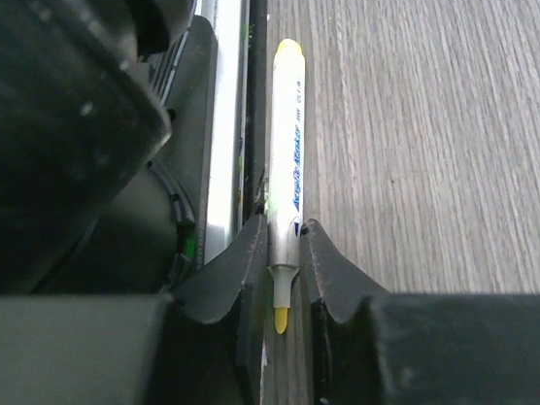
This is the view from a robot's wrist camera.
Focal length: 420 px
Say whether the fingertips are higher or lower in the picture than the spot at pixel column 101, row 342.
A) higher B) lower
A
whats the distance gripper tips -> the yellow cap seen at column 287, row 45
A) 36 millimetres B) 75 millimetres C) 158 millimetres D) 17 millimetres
B
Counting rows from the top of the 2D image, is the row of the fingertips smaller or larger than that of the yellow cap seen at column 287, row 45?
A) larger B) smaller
A
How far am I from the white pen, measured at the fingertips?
10 millimetres
